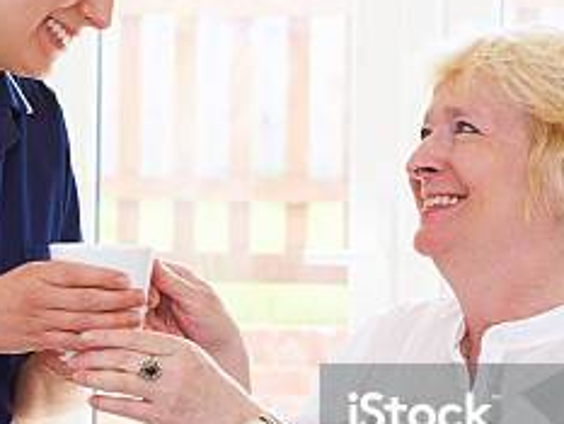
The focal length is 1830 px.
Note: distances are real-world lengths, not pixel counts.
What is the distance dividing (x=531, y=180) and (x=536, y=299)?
0.12 m

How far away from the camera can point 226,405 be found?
159cm

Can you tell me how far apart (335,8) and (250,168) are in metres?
0.29

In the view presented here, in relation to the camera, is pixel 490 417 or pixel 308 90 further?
pixel 308 90

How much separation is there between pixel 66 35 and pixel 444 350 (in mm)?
492

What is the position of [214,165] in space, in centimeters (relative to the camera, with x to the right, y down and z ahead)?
(-11, -7, 296)

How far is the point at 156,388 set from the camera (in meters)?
1.57

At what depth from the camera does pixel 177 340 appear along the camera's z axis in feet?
5.21

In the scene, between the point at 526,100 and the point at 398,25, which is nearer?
the point at 526,100

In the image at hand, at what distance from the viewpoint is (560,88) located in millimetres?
1784

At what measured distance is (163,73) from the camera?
3.00 metres

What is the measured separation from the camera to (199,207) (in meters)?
2.96

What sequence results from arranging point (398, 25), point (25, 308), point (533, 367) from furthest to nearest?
1. point (398, 25)
2. point (533, 367)
3. point (25, 308)

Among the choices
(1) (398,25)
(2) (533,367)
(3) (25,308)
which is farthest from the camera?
(1) (398,25)

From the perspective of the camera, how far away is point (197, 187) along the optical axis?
117 inches

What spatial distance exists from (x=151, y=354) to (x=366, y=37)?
55.1 inches

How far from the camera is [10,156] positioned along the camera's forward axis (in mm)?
1783

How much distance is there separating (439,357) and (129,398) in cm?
39

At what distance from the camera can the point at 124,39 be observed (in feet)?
9.91

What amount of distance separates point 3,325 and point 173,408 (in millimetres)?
180

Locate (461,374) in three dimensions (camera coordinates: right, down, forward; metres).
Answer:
(0.18, 0.16, 1.82)

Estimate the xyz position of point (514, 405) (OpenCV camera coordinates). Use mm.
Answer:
(220, 184, 1748)

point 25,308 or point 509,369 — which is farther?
point 509,369
